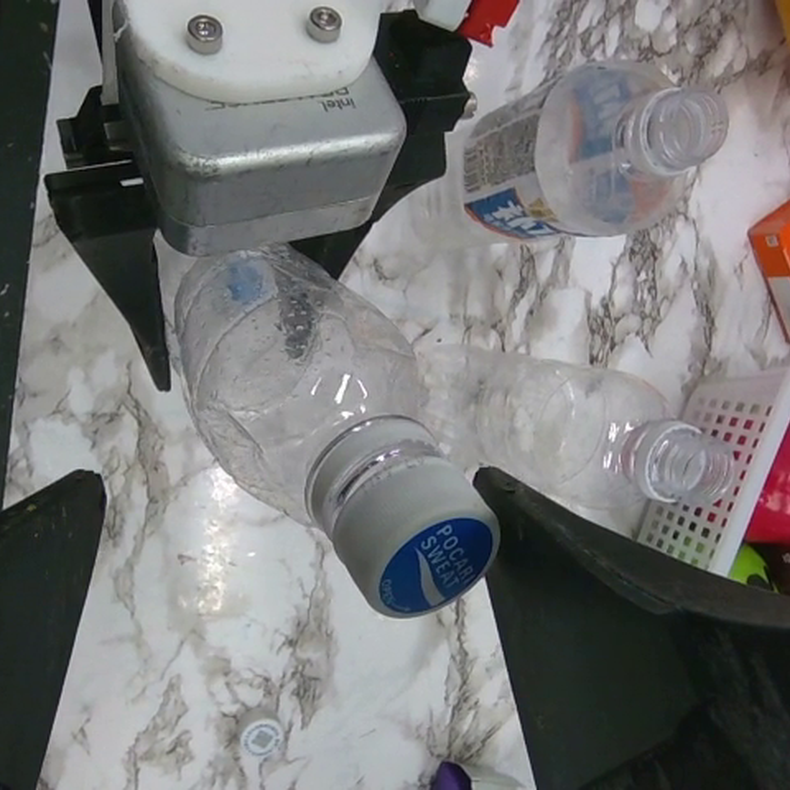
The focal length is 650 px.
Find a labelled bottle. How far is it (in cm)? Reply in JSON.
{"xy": [303, 390], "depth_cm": 14.7}
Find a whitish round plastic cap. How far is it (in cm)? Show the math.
Location: (260, 728)
Opposite edges: (239, 734), (283, 734)
Span in pixels = 283 - 239 = 44 px
Real span ≈ 3.0 cm
Distance from the camera = focal length · real span / span in pixels = 650 · 3.0 / 44 = 44.3 cm
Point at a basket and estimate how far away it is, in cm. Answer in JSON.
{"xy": [746, 410], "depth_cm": 40.7}
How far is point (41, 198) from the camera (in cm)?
35.5
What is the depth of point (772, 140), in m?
0.464
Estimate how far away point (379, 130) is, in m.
0.104
